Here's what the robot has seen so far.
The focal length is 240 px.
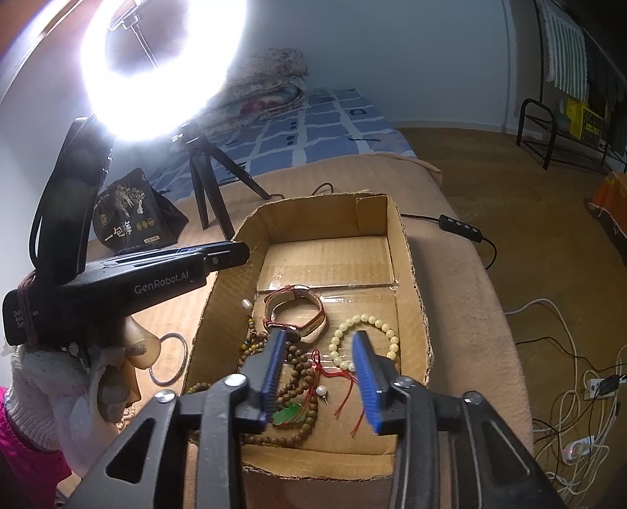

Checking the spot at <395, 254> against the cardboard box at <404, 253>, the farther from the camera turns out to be the spot at <395, 254>.
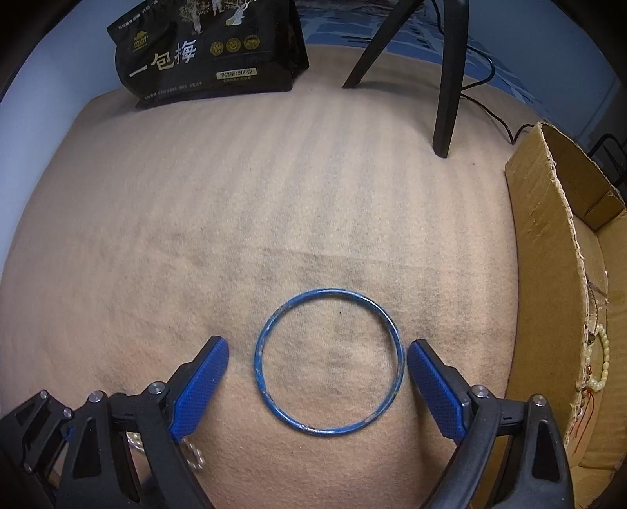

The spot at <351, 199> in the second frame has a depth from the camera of 14 cm.
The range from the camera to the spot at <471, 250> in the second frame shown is 12 cm.
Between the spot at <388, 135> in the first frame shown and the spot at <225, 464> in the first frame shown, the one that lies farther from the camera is the spot at <388, 135> in the first frame shown.
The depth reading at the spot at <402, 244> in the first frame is 21 cm.
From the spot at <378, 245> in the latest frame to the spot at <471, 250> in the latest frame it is 6 cm.
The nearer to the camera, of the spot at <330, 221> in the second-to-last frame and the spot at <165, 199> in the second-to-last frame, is the spot at <330, 221> in the second-to-last frame.
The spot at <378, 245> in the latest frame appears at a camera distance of 13 cm.
